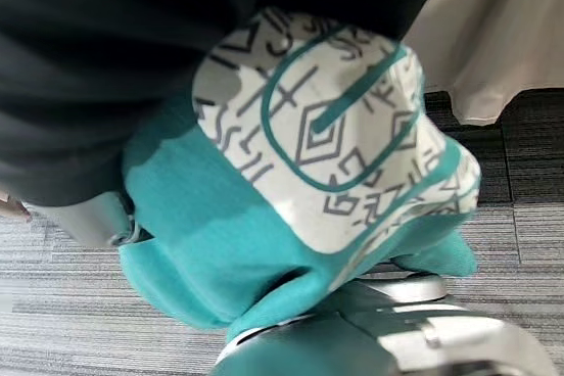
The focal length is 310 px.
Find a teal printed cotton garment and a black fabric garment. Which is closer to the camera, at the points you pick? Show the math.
Teal printed cotton garment: pixel (301, 171), depth ~ 8.0 cm
Black fabric garment: pixel (58, 48), depth ~ 4.7 cm
Compare the depths: 4.7 < 8.0
Closer to the camera: black fabric garment
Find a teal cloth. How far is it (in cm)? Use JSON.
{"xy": [263, 264], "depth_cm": 9.1}
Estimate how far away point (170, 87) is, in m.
0.061
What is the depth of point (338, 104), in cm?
7.1
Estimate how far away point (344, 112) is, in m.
0.073
